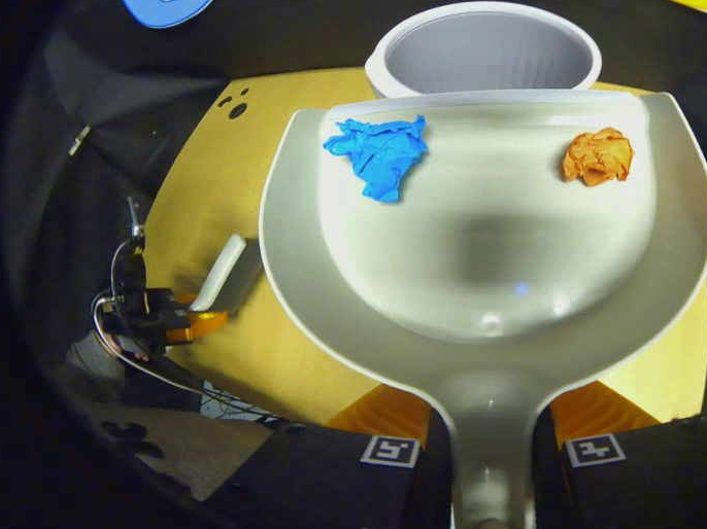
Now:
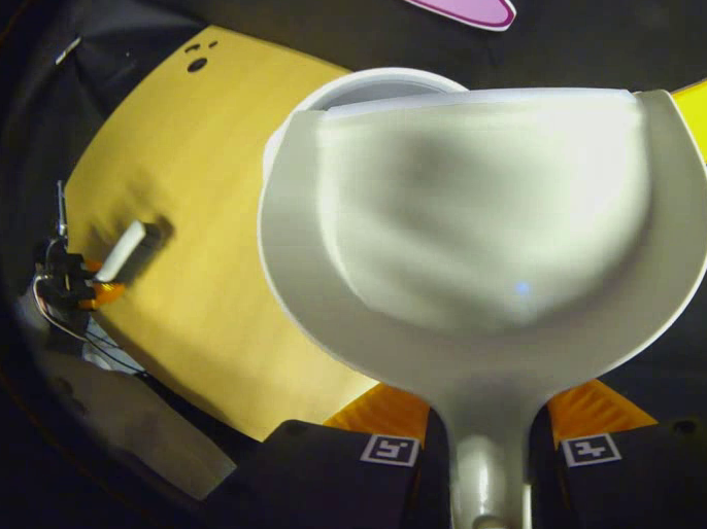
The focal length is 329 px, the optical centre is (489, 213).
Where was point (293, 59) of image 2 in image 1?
[331, 76]
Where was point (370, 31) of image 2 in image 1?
[407, 6]
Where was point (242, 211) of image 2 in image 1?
hidden
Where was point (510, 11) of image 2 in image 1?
out of view
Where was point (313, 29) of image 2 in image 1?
[348, 27]
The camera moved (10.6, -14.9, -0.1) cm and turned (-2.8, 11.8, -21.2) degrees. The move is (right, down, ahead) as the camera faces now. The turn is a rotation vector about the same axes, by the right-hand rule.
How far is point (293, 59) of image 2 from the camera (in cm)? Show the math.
Match in image 1: (331, 76)
Lens distortion: too large to triangulate
Depth by eye ≈ 53.1 cm
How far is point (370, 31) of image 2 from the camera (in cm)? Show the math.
Match in image 1: (407, 6)
Lens distortion: too large to triangulate
Depth by eye ≈ 37.6 cm
